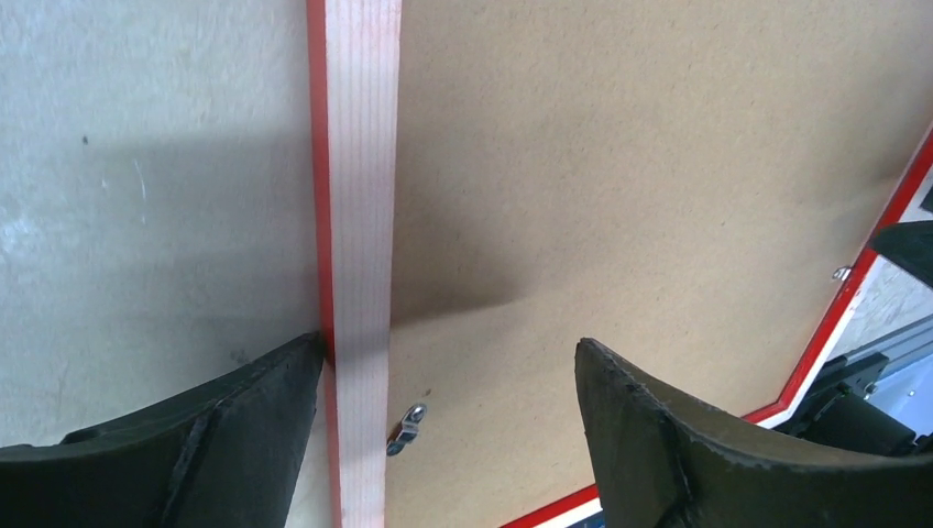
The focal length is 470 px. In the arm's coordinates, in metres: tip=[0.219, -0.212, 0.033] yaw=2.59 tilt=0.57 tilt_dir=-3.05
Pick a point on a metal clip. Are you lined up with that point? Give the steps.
Metal clip: pixel (403, 435)
Where the gripper would land: (424, 314)
Error right in the picture ≈ -0.011 m
Error up in the picture ≈ -0.056 m
Picture right, in the arm's axes = (cos(yaw), sin(yaw)) = (cos(2.59), sin(2.59)) = (-0.852, 0.524)
Picture up, in the arm's axes = (-sin(yaw), cos(yaw)) = (-0.524, -0.852)
Move = error right × picture right + error up × picture up = -0.011 × (-0.852, 0.524) + (-0.056) × (-0.524, -0.852) = (0.039, 0.042) m
Goal = tip + move = (0.219, -0.212) + (0.039, 0.042) = (0.258, -0.170) m
Length of the move = √(0.039² + 0.042²) = 0.057 m
Lined up (within 0.02 m)? 0.057 ≥ 0.02, so no
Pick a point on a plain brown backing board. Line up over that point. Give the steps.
Plain brown backing board: pixel (656, 147)
Where the gripper would land: (424, 314)
Error right in the picture ≈ 0.092 m
Error up in the picture ≈ 0.049 m
Picture right, in the arm's axes = (cos(yaw), sin(yaw)) = (cos(2.59), sin(2.59)) = (-0.852, 0.524)
Picture up, in the arm's axes = (-sin(yaw), cos(yaw)) = (-0.524, -0.852)
Move = error right × picture right + error up × picture up = 0.092 × (-0.852, 0.524) + 0.049 × (-0.524, -0.852) = (-0.104, 0.006) m
Goal = tip + move = (0.219, -0.212) + (-0.104, 0.006) = (0.115, -0.206) m
Length of the move = √((-0.104)² + 0.006²) = 0.104 m
Already lined up (within 0.02 m)? 0.104 ≥ 0.02, so no
